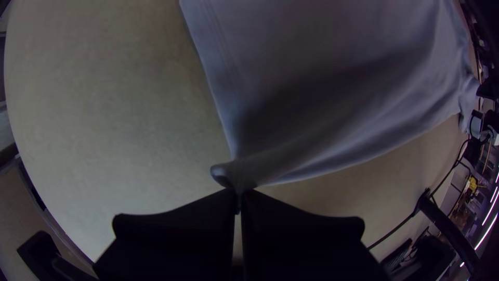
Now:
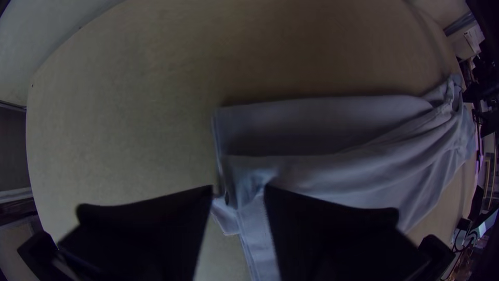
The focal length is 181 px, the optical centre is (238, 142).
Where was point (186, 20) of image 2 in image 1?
out of view
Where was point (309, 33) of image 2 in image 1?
out of view
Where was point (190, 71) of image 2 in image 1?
out of view
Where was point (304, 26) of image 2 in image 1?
out of view
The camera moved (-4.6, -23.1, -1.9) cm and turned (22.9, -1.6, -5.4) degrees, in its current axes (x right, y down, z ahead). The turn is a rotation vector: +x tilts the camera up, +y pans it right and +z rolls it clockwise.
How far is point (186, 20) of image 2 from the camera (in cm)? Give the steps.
In image 1: out of view, so can't triangulate
Depth by eye: about 15.0 cm
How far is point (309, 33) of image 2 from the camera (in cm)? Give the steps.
In image 1: out of view, so can't triangulate
Depth by eye: about 15.5 cm
